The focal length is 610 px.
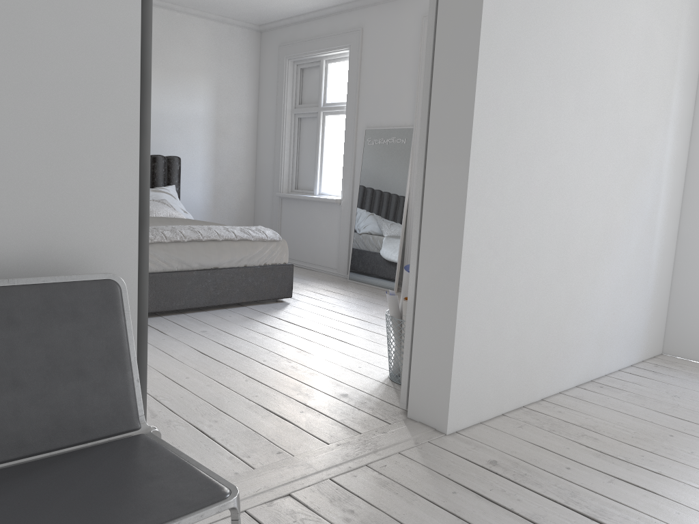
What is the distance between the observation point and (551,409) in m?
2.91

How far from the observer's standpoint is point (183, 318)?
167 inches

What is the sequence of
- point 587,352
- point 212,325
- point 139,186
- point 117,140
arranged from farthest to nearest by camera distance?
point 212,325, point 587,352, point 139,186, point 117,140

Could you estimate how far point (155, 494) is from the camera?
110 centimetres

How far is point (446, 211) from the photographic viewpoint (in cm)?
249

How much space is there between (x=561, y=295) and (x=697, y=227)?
1.49 m

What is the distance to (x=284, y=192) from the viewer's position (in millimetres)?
7188

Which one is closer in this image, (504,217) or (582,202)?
(504,217)

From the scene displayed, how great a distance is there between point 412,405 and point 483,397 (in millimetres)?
319

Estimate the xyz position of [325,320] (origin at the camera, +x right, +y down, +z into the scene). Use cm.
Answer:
(-18, 44, 445)

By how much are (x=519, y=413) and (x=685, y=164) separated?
7.17 ft

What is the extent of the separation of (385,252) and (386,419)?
3.25m

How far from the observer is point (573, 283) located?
310 centimetres

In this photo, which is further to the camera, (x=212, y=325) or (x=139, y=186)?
(x=212, y=325)

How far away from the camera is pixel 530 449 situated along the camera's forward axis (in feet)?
8.05

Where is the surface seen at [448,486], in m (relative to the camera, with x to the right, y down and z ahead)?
(0.34, 0.79, 2.11)

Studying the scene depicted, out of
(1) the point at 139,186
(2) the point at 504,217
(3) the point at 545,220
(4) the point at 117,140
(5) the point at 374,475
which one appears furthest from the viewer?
(3) the point at 545,220

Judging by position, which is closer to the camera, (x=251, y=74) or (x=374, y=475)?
(x=374, y=475)

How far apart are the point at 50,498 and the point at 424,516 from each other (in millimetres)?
1201

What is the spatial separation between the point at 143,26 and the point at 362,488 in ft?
5.16

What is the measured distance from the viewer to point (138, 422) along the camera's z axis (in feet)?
4.56

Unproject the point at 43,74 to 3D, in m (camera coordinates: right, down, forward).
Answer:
(-0.68, -0.41, 1.34)

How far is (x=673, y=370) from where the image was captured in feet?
12.1
